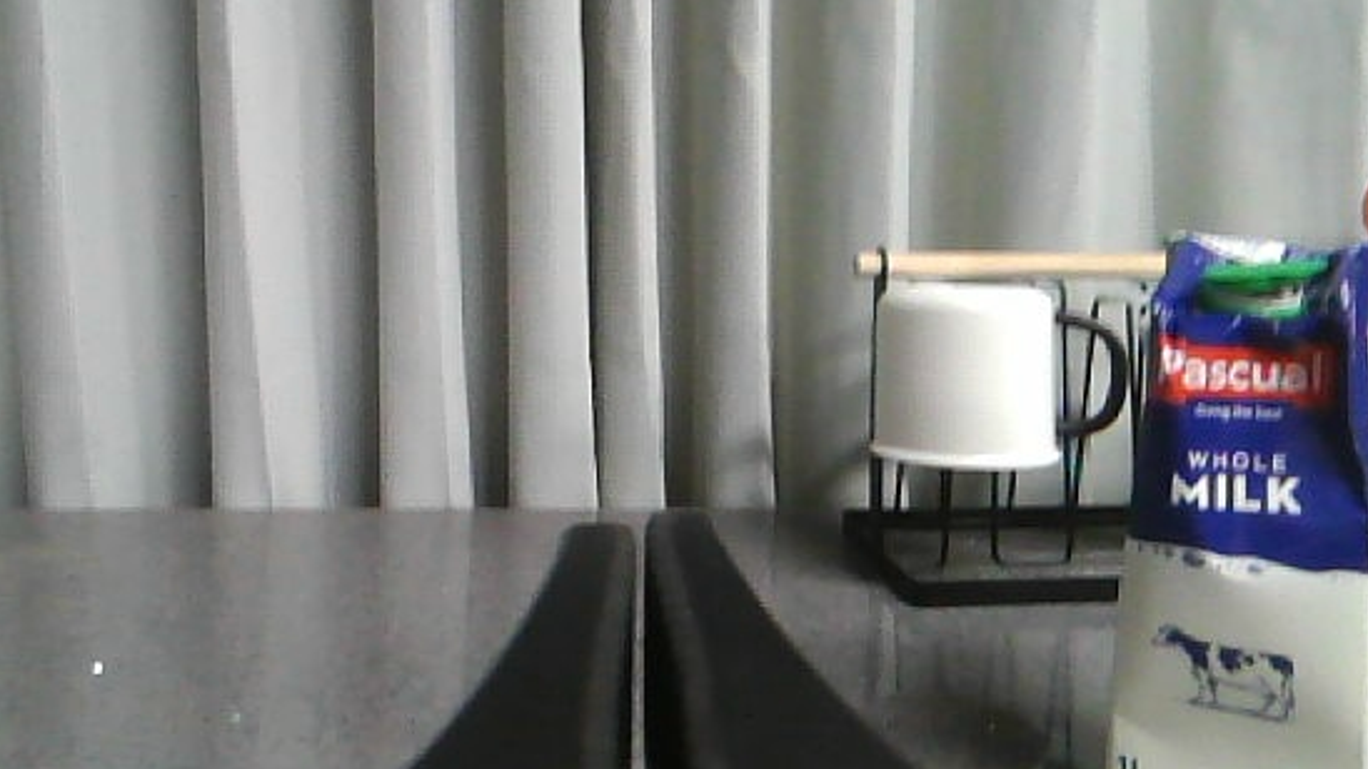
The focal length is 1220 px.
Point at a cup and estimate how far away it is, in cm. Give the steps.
Position in the image: (967, 353)
Opposite edges: (998, 467), (1002, 284)
Size in pixels = √((1002 − 998)² + (467 − 284)²) = 183 px
Real size ≈ 9.0 cm
Depth = focal length × real size ÷ size in pixels = 1220 × 9.0 ÷ 183 = 60.0 cm
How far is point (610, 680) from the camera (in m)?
0.087
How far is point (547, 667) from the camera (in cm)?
8.8
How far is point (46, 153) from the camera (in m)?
0.747
